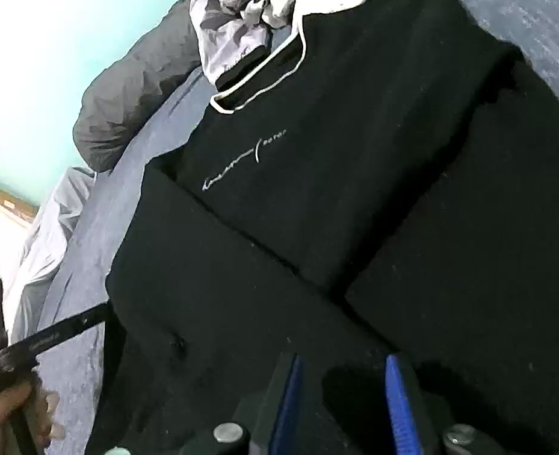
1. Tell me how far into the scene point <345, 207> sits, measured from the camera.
About 17.0 centimetres.
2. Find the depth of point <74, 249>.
About 94.6 centimetres.
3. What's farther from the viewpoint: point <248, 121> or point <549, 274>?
Point <248, 121>.
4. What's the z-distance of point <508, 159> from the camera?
About 12.3 centimetres.
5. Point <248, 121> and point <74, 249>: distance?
About 84.1 centimetres.
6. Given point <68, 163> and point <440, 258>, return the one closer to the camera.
Point <440, 258>.
